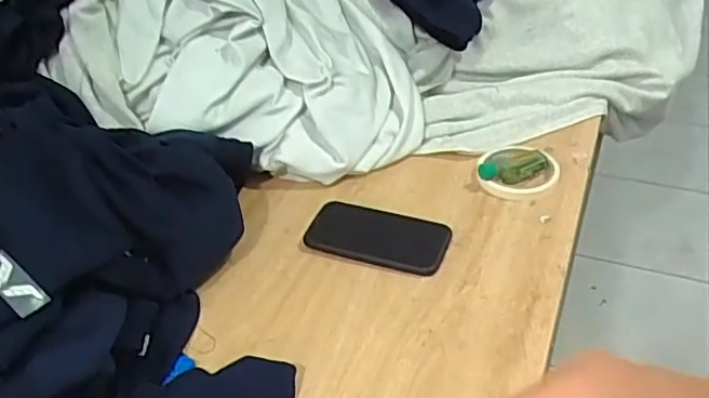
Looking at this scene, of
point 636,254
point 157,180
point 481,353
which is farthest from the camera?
point 636,254

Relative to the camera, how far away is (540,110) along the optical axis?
0.87m

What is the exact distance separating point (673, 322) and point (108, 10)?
149.1 cm

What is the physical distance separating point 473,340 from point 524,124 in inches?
14.50

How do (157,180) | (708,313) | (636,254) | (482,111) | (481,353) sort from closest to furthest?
(481,353)
(157,180)
(482,111)
(708,313)
(636,254)

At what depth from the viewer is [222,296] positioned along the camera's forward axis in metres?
0.66

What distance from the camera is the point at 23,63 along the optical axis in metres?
0.78

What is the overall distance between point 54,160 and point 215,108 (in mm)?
203

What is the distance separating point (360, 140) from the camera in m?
0.79

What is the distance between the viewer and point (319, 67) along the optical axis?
32.09 inches

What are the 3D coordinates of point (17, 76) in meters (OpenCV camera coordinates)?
(-0.411, -0.150, 0.773)

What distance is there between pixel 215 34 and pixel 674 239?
1.53 metres

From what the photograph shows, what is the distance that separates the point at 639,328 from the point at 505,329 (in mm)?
1191

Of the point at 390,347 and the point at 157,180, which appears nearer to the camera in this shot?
the point at 390,347

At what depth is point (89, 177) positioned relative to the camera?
64.0 cm

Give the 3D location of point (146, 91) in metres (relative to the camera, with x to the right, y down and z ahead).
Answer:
(-0.269, -0.139, 0.818)

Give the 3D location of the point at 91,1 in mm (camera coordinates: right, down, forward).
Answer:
(-331, -248, 798)

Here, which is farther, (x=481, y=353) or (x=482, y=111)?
(x=482, y=111)

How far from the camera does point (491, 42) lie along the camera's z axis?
929 mm

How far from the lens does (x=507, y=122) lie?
85.6cm

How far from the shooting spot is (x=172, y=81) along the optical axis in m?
0.82

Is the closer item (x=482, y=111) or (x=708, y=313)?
(x=482, y=111)

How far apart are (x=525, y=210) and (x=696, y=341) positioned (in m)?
1.13
